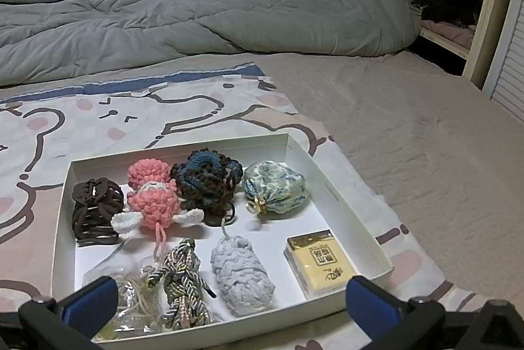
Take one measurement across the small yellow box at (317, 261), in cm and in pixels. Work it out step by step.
Physical span ≈ 5.8 cm
Opposite edges: (294, 273), (342, 249)
Span in the image = √((342 - 294)² + (273 - 249)²) = 54 px
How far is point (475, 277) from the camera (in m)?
0.384
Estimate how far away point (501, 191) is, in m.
0.538
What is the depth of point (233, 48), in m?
0.935
